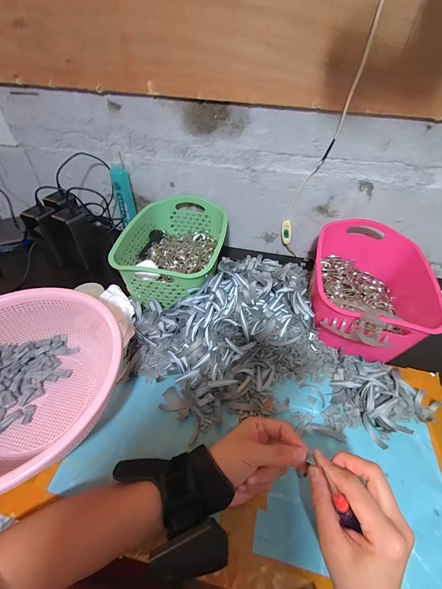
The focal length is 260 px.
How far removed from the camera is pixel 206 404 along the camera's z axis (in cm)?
40.1

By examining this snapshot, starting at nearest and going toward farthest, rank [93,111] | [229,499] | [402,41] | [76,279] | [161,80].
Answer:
1. [229,499]
2. [402,41]
3. [161,80]
4. [93,111]
5. [76,279]

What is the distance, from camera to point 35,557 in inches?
9.64

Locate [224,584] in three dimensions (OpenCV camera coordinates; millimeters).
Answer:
(4, 305, 278)

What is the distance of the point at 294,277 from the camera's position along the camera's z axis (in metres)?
0.62

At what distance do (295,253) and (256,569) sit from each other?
0.59m

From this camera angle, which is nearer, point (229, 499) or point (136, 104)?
point (229, 499)

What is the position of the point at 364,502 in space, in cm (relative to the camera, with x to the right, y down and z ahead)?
(12.2, 17.8, 22.6)

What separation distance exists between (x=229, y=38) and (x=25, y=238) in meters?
0.61

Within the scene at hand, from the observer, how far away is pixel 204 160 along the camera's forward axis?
0.57 m

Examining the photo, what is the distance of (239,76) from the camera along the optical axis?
44.4 cm

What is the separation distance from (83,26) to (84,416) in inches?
22.73

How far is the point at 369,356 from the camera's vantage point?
455 mm

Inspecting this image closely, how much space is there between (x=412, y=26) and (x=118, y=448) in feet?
2.31

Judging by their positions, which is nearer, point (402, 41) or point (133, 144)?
point (402, 41)

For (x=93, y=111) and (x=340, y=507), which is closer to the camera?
(x=340, y=507)

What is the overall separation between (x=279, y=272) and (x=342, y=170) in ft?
0.78

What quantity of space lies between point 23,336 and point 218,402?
1.166 ft

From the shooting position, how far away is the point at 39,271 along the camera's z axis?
0.62m

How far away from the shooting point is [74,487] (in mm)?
329

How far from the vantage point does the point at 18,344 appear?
1.493 feet

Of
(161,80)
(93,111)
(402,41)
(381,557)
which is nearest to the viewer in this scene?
(381,557)

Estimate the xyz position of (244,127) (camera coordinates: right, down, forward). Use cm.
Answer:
(4.5, -32.0, 50.6)
